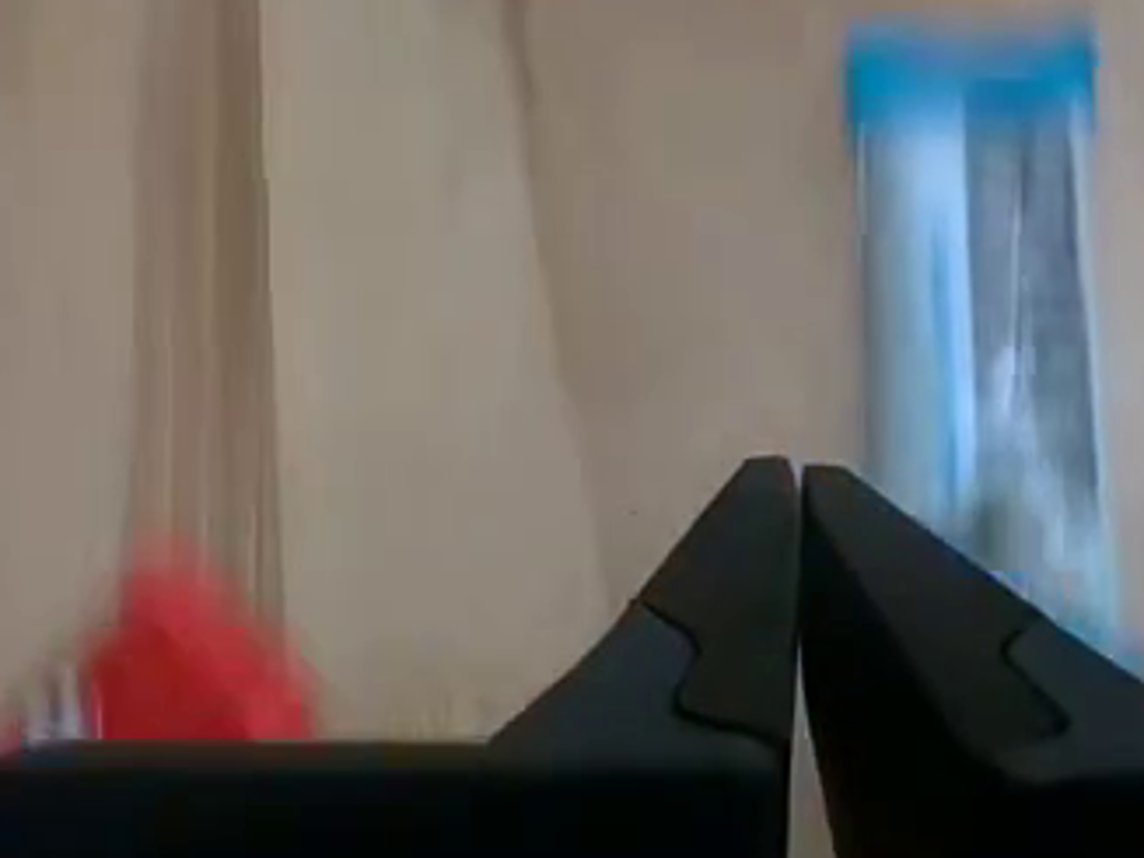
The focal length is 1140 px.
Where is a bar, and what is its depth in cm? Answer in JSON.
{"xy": [981, 306], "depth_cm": 15.0}
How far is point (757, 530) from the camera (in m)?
0.087
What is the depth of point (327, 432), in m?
0.167
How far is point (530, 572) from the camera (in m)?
0.154
